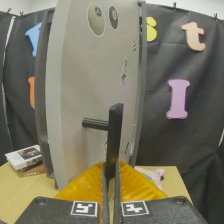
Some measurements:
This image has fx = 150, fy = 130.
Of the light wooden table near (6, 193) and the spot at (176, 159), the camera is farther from the spot at (176, 159).
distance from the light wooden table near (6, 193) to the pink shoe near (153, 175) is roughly 791 mm
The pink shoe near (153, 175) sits 695 mm from the camera.
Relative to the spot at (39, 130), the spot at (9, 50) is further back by 415 mm.
